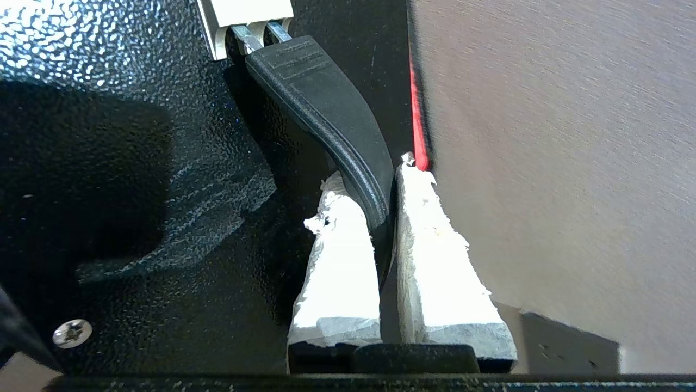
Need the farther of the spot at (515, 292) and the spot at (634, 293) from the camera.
the spot at (515, 292)
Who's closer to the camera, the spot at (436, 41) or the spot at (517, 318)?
the spot at (436, 41)
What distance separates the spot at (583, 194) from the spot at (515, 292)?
14.5 centimetres
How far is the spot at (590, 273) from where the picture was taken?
31.4 centimetres
